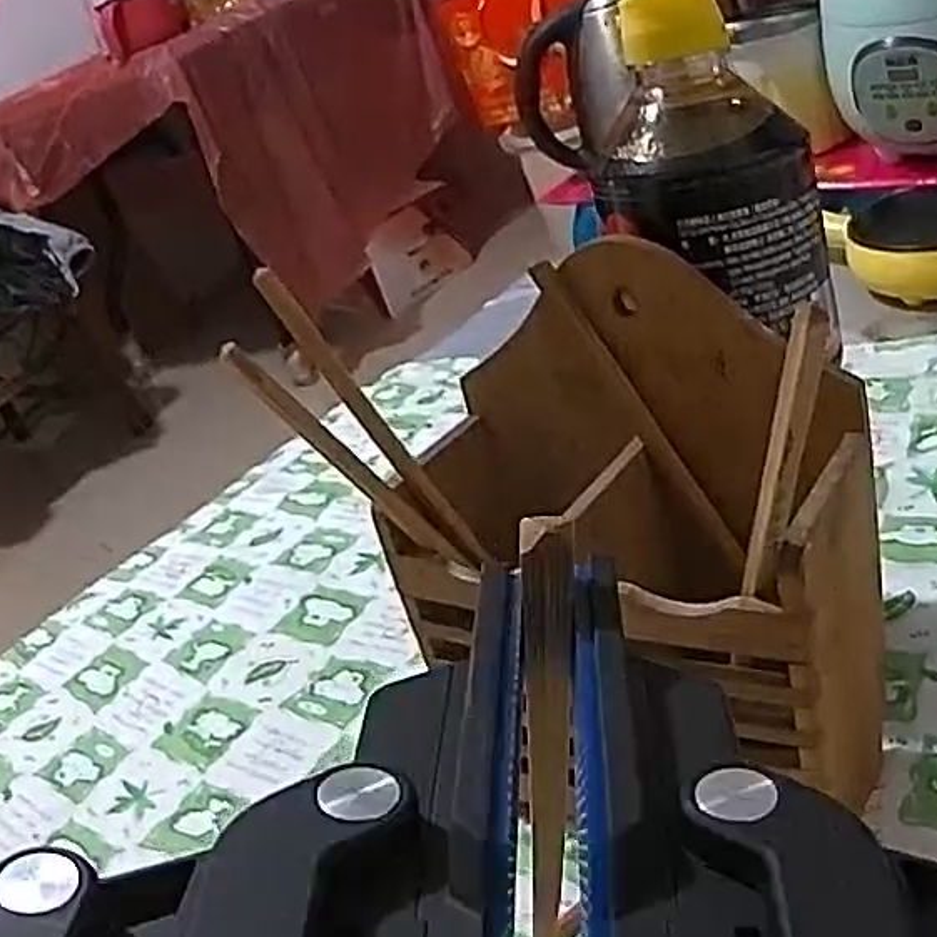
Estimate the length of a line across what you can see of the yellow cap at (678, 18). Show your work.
True size ≈ 3.2 cm
Edges: (619, 30), (719, 11)
Size in the image = sqrt((719 - 619)^2 + (30 - 11)^2) = 102 px
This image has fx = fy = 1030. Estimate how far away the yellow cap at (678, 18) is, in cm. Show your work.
Depth = focal length * true size / size in the image = 1030 * 3.2 / 102 = 32.3 cm
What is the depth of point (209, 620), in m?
0.529
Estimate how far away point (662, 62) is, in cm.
31.6
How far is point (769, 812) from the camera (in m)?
0.072
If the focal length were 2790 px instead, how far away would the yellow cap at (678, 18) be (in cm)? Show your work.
Depth = focal length * true size / size in the image = 2790 * 3.2 / 102 = 87.5 cm
